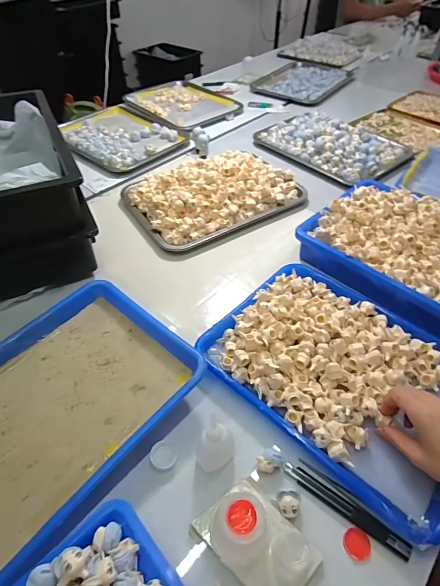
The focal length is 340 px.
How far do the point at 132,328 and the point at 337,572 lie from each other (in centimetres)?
36.1

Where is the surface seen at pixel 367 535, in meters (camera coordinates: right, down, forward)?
(0.147, 0.241, 0.339)

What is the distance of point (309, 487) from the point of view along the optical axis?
1.205 ft

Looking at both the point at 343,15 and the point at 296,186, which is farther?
the point at 343,15

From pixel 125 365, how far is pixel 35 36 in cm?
204.0

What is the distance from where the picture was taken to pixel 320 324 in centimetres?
47.1

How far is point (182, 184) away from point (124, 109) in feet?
1.764

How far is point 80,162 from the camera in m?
0.833

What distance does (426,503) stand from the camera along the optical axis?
1.148 feet

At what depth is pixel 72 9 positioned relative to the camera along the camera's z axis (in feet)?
5.808

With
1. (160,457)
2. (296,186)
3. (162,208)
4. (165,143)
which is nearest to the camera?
(160,457)

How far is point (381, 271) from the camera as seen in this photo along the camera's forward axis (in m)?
0.525

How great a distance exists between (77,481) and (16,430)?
0.108m

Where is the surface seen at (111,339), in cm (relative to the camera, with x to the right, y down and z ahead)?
(-15.2, 6.5, 47.9)

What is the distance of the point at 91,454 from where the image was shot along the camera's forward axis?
381 millimetres

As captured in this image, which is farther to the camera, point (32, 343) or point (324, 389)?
point (32, 343)

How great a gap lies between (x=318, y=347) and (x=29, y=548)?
1.200 ft

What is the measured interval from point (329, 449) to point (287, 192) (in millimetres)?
516

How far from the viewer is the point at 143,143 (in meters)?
0.899

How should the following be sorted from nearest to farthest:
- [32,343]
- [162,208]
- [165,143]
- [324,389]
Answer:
[324,389] → [32,343] → [162,208] → [165,143]

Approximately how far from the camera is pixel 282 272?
1.815 feet

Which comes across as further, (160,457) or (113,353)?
(113,353)

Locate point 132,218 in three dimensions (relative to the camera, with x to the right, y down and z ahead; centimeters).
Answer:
(-17.8, -15.2, 69.5)
